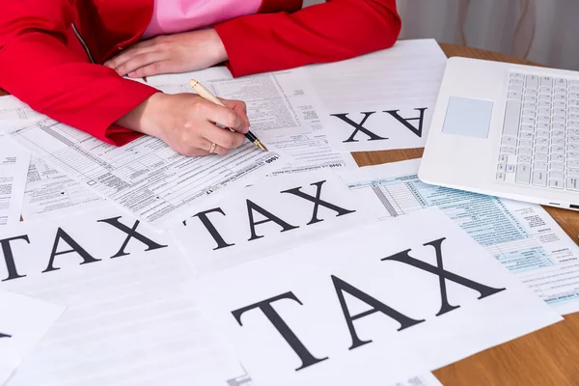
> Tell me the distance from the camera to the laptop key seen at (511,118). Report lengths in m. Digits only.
1.29
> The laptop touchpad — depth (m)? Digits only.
1.29
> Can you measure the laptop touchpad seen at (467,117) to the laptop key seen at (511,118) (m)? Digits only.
0.05
